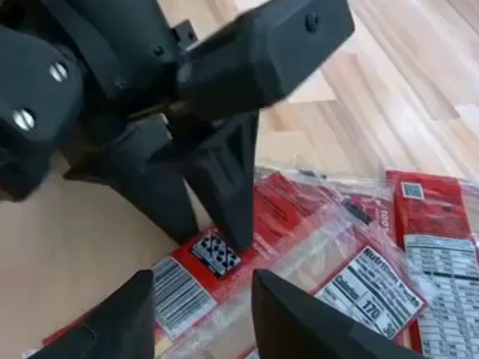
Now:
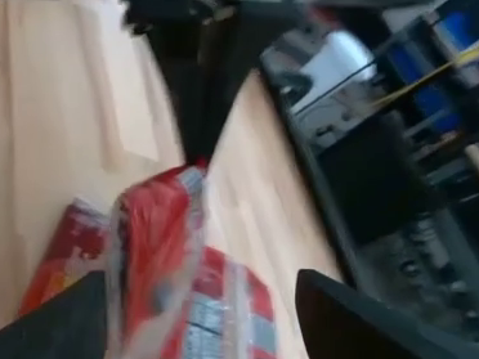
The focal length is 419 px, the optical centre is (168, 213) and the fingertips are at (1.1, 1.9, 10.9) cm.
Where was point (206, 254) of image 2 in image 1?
[428, 185]
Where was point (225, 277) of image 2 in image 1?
[468, 206]
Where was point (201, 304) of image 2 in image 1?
[439, 248]
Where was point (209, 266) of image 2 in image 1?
[438, 199]
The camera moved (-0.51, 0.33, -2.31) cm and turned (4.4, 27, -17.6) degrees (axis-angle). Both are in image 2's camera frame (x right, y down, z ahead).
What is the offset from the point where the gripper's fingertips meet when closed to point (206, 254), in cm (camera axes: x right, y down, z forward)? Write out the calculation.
Same point in image 1: (428, 185)
Lens distortion: small
Corrected for the turn = (428, 185) rotated by (-4.4, -27, 17.6) degrees = (199, 260)
Disparity in x = 199 - 206 = -7 px, too small to triangulate
Depth by eye ≈ 34.0 cm
Right of the camera = (x - centre x) × depth / focal length = (206 - 168) × 34.0 / 419 = 3.1 cm
Down from the camera = (y - centre y) × depth / focal length = (254 - 213) × 34.0 / 419 = 3.3 cm
Offset = (right, down, depth) - fingertips = (3.1, 3.3, 34.0) - (1.1, 1.9, 10.9) = (2.0, 1.4, 23.1) cm
Between the fingers? no
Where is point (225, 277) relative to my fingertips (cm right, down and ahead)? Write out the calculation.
Same point in image 1: (468, 206)
Lens distortion: small
Corrected for the turn = (468, 206) rotated by (-4.4, -27, 17.6) degrees = (221, 285)
Disparity in y = 285 - 277 = 8 px, too small to triangulate
Depth by eye ≈ 34.0 cm
Right of the camera = (x - centre x) × depth / focal length = (225 - 168) × 34.0 / 419 = 4.6 cm
Down from the camera = (y - centre y) × depth / focal length = (277 - 213) × 34.0 / 419 = 5.2 cm
Offset = (right, down, depth) - fingertips = (4.6, 5.2, 34.0) - (1.1, 1.9, 10.9) = (3.5, 3.3, 23.1) cm
Between the fingers? no
